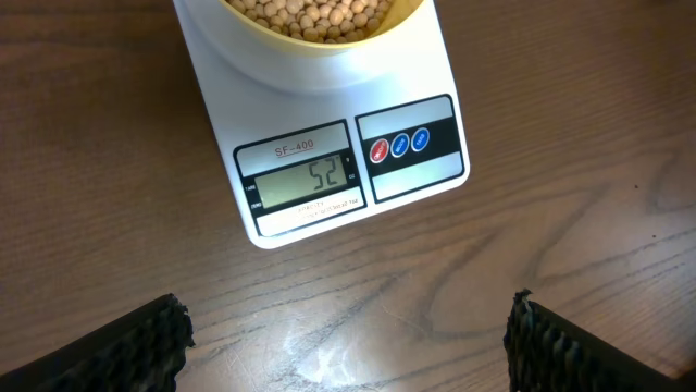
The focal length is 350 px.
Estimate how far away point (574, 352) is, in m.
0.07
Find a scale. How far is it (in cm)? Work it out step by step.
Pixel: (339, 129)
Edges: (213, 127), (446, 55)
Size in pixels = √((446 − 213)² + (127 − 55)²) = 244 px
Actual size ≈ 15.0 cm
Distance = focal length × actual size ÷ size in pixels = 350 × 15.0 ÷ 244 = 21.5 cm
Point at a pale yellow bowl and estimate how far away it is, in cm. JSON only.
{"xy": [322, 50], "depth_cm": 14.9}
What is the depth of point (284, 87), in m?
0.20
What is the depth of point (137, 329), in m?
0.08
